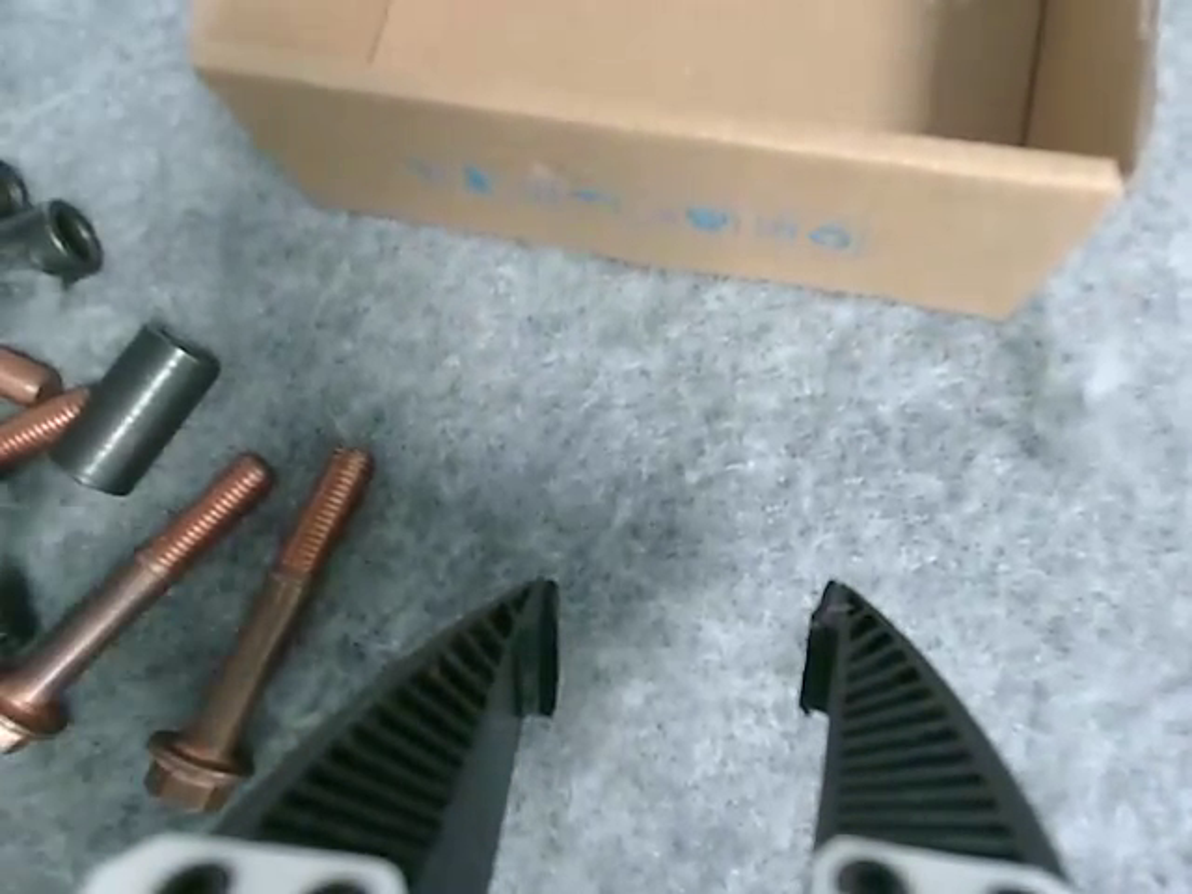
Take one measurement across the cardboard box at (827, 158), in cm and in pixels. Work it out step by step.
Actual span: about 15.4 cm
Edges: (270, 158), (1137, 158)
Apparent span = 1137 - 270 = 867 px
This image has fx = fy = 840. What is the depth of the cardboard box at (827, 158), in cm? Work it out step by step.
Depth = focal length * actual span / apparent span = 840 * 15.4 / 867 = 14.9 cm
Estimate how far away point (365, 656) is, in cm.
16.8
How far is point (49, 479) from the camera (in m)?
0.184
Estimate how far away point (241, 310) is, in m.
0.187
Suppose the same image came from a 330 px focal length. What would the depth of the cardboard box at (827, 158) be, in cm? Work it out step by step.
Depth = focal length * actual span / apparent span = 330 * 15.4 / 867 = 5.9 cm
